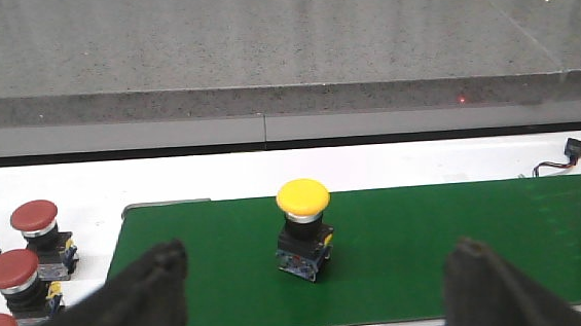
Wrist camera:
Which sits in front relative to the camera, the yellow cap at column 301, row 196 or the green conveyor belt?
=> yellow cap
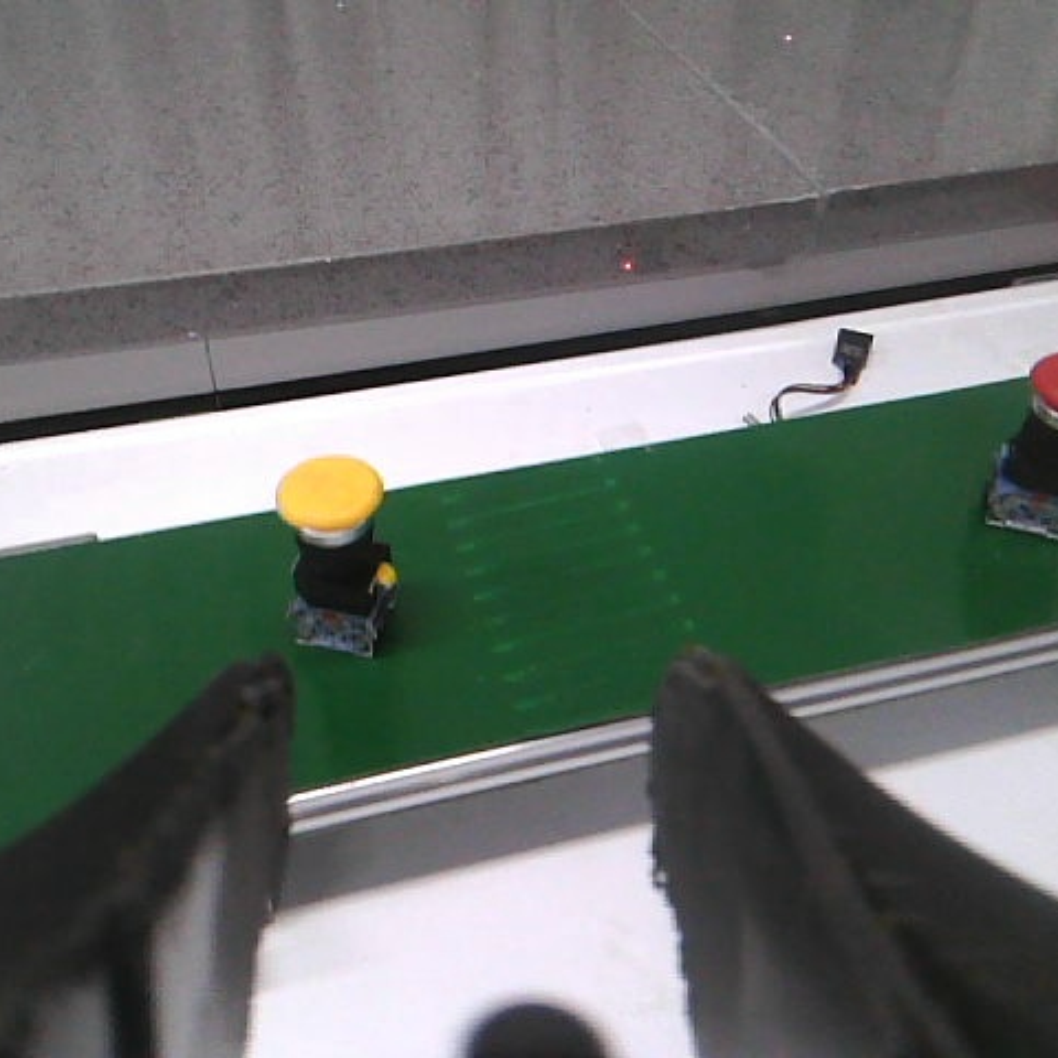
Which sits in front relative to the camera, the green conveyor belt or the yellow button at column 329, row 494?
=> yellow button
